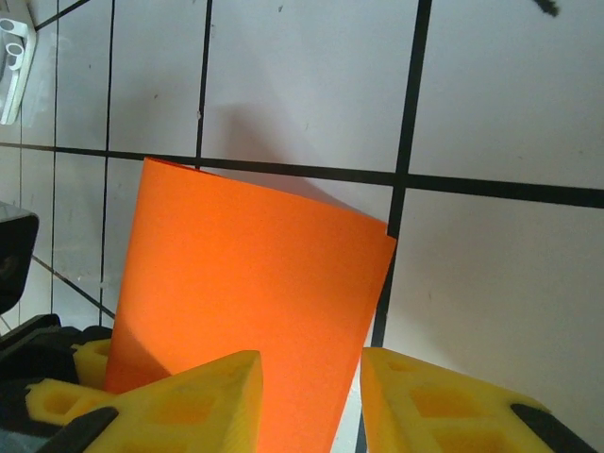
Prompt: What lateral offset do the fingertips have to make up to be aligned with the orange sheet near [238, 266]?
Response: 2.3 centimeters to the left

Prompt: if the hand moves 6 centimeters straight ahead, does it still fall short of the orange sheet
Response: no

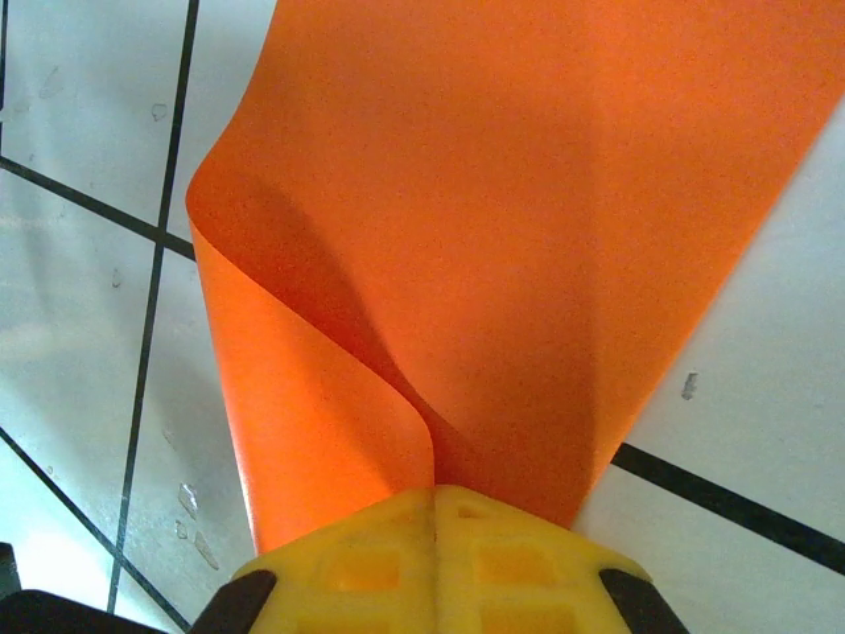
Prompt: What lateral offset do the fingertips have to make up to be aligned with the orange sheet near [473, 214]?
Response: 0.6 centimeters to the right

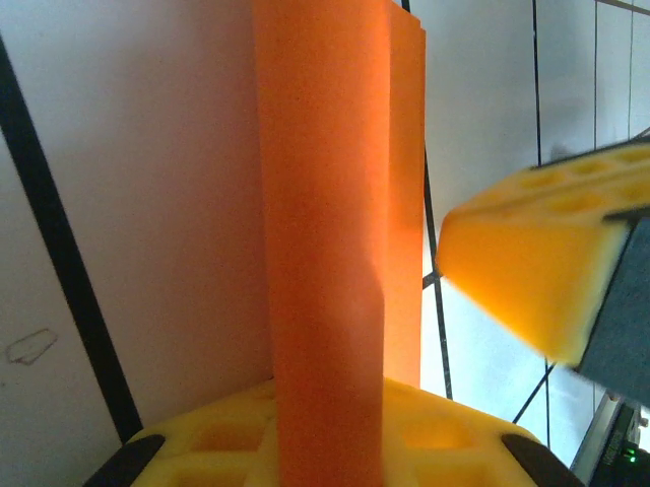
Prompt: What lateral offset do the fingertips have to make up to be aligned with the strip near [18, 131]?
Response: 4.4 centimeters to the left

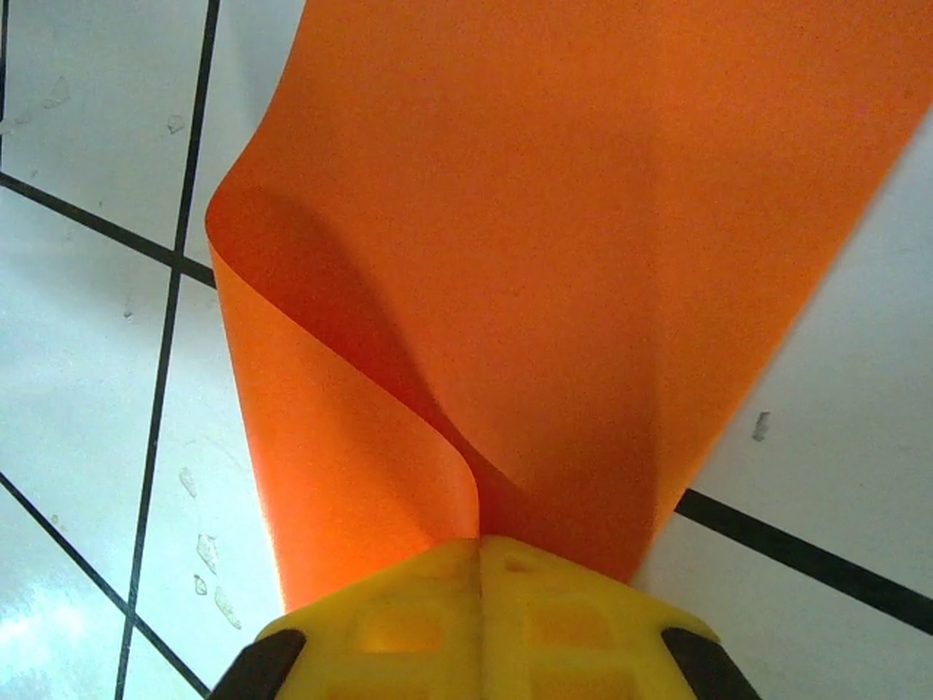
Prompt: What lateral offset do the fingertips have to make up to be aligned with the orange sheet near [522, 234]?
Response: 0.6 centimeters to the right

